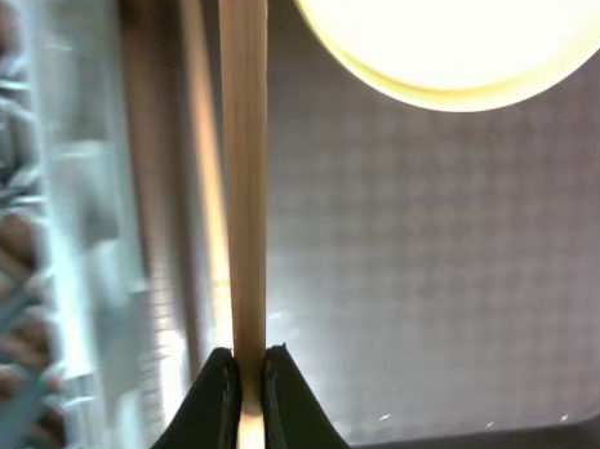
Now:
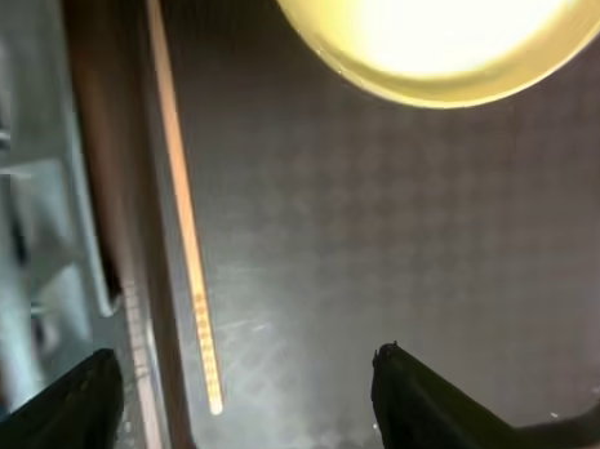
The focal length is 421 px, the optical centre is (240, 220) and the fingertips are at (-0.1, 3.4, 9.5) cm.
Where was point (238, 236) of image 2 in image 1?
[263, 227]
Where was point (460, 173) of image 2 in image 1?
[470, 175]
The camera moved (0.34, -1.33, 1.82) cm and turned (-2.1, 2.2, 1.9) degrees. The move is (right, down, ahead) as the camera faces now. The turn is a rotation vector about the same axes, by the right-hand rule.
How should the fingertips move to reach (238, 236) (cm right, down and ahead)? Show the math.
Match in image 1: (263, 227)
Lens distortion: small
Without the rotation = (263, 227) rotated by (2.1, -2.2, -1.9) degrees = (247, 211)
Parallax in y = 211 - 236 = -25 px
Pixels from centre = 211 - 220 = -9 px
Depth = (focal length · move down - pixels from centre · move ahead) / parallax = (421 · (-1.33) - (-9) · 1.82) / (-25) = (-559.93 - (-16.38)) / (-25) = -543.55 / (-25) = 21.7 cm
Right of the camera = (x - centre x) · depth / focal length = (238 - 240) · 21.7 / 421 = -0.1 cm
Down from the camera = (y - centre y) · depth / focal length = (236 - 220) · 21.7 / 421 = 0.8 cm
Offset = (right, down, depth) - fingertips = (-0.1, 0.8, 21.7) - (-0.1, 3.4, 9.5) = (0.0, -2.6, 12.2) cm
Would closing now pinch that exact spot? no
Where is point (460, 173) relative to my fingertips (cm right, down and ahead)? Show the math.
Match in image 1: (470, 175)
Lens distortion: small
Without the rotation = (470, 175) rotated by (2.1, -2.2, -1.9) degrees = (449, 153)
Parallax in y = 153 - 173 = -20 px
Pixels from centre = 153 - 220 = -67 px
Depth = (focal length · move down - pixels from centre · move ahead) / parallax = (421 · (-1.33) - (-67) · 1.82) / (-20) = (-559.93 - (-121.94)) / (-20) = -437.99 / (-20) = 21.9 cm
Right of the camera = (x - centre x) · depth / focal length = (460 - 240) · 21.9 / 421 = 11.4 cm
Down from the camera = (y - centre y) · depth / focal length = (173 - 220) · 21.9 / 421 = -2.4 cm
Offset = (right, down, depth) - fingertips = (11.4, -2.4, 21.9) - (-0.1, 3.4, 9.5) = (11.5, -5.8, 12.4) cm
Would closing now pinch that exact spot? no
